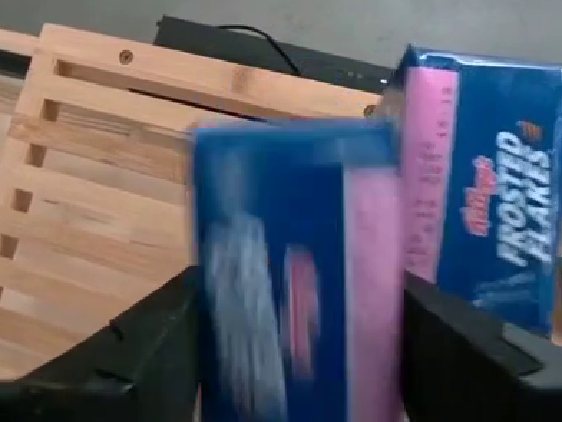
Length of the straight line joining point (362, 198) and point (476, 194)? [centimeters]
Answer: Looks like 4.5 centimeters.
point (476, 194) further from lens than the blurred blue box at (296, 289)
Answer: Yep
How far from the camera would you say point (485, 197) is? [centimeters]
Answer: Approximately 11.5 centimeters.
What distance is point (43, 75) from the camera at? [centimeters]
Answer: The depth is 26.0 centimeters.
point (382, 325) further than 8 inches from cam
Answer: Nope
